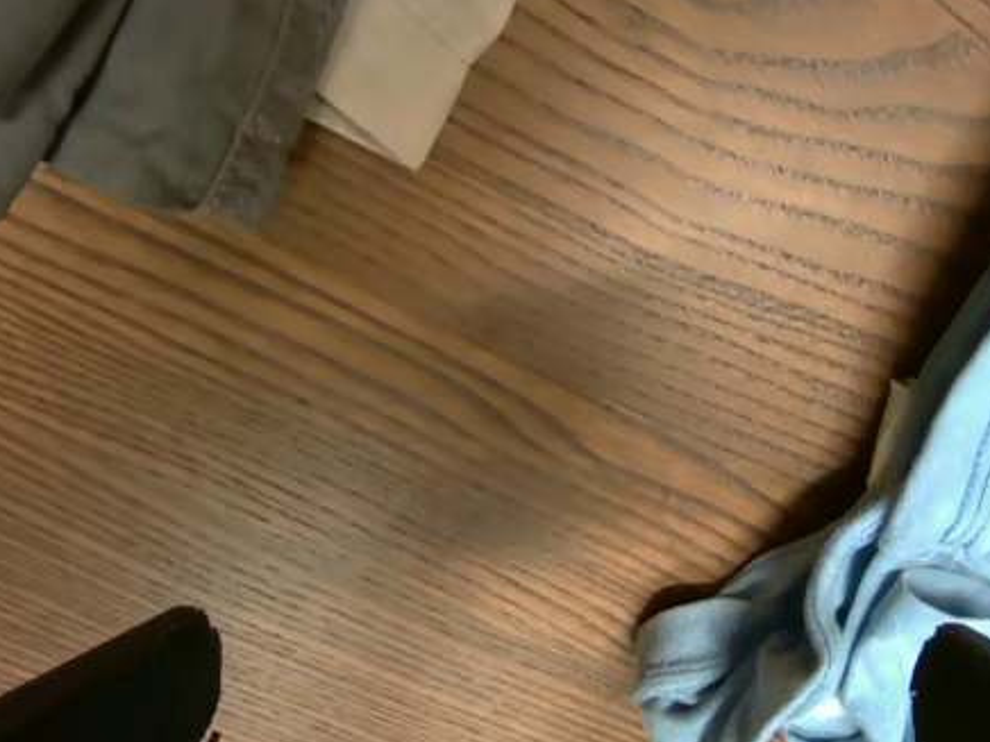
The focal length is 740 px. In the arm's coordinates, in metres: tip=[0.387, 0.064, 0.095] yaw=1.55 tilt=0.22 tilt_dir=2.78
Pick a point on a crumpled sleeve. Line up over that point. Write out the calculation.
Crumpled sleeve: pixel (752, 663)
Where the gripper would land: (541, 423)
Error right in the image ≈ 0.057 m
Error up in the image ≈ -0.066 m
Image right, in the arm's axes = (cos(yaw), sin(yaw)) = (cos(1.55), sin(1.55)) = (0.021, 1.000)
Image up, in the arm's axes = (-sin(yaw), cos(yaw)) = (-1.000, 0.021)
Move = error right × image right + error up × image up = 0.057 × (0.021, 1.000) + (-0.066) × (-1.000, 0.021) = (0.067, 0.056) m
Target = tip + move = (0.387, 0.064) + (0.067, 0.056) = (0.454, 0.120) m
Length of the move = √(0.067² + 0.056²) = 0.087 m
Lined up to begin with (within 0.02 m)? 0.087 ≥ 0.02, so no
